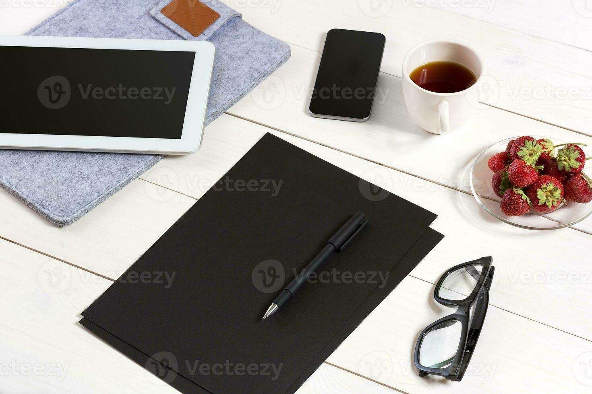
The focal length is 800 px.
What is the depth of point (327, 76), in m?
0.849
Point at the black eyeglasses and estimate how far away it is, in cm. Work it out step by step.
Position in the image: (458, 325)
Edge pixels: (435, 374), (483, 257)
Size in pixels = √((483 − 435)² + (374 − 257)²) = 126 px
True size ≈ 11.1 cm
Distance from the camera = focal length × true size / size in pixels = 800 × 11.1 / 126 = 70.5 cm
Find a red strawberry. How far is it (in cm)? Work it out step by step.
Position in the image: (545, 193)
Edge pixels: (536, 211), (554, 177)
Size in pixels = √((554 − 536)² + (211 − 177)²) = 38 px
True size ≈ 3.4 cm
Distance from the camera = focal length × true size / size in pixels = 800 × 3.4 / 38 = 71.6 cm
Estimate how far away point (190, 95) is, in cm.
82.1
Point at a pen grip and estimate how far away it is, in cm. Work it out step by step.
Position in the image: (311, 269)
Edge pixels: (289, 291), (333, 245)
Size in pixels = √((333 − 289)² + (291 − 245)²) = 64 px
True size ≈ 5.8 cm
Distance from the camera = focal length × true size / size in pixels = 800 × 5.8 / 64 = 72.5 cm
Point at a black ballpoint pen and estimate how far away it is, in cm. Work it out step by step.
Position in the image: (320, 259)
Edge pixels: (262, 319), (364, 216)
Size in pixels = √((364 − 262)² + (319 − 216)²) = 145 px
True size ≈ 13.4 cm
Distance from the camera = focal length × true size / size in pixels = 800 × 13.4 / 145 = 73.9 cm
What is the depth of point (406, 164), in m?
0.797
